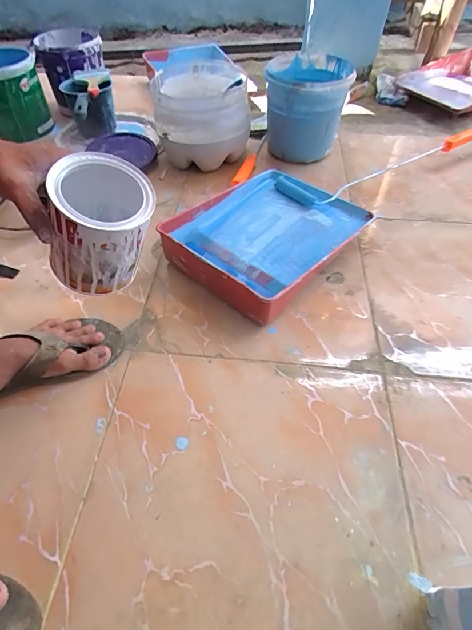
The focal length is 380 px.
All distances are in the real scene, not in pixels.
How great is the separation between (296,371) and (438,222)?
1.702 feet

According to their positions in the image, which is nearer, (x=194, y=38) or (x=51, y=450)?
(x=51, y=450)

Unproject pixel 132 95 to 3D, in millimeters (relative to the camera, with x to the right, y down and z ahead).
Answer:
(-360, -758, 1296)

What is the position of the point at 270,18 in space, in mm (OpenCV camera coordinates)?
(156, -1344, 1719)

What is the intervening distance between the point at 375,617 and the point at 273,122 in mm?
1026

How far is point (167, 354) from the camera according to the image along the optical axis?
615 mm

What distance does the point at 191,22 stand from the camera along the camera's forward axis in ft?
5.669

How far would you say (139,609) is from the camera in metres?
0.406

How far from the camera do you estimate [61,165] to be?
0.378 meters

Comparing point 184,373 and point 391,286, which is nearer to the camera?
point 184,373

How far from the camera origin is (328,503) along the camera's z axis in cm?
48.1

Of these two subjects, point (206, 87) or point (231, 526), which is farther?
point (206, 87)

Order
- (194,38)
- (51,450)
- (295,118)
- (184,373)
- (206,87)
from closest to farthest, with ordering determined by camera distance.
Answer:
1. (51,450)
2. (184,373)
3. (295,118)
4. (206,87)
5. (194,38)

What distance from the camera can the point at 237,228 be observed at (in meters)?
0.784

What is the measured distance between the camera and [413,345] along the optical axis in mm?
637

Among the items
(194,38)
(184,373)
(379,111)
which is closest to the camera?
(184,373)

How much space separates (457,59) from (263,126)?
77.6cm

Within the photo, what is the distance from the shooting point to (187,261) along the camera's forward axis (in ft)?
2.250

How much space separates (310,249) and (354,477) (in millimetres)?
414

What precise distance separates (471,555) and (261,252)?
0.545 m

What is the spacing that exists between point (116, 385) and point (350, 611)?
15.91 inches

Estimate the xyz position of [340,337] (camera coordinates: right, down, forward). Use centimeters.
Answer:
(17.3, 3.8, 63.5)

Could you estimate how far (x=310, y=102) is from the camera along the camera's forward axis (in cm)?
86.4
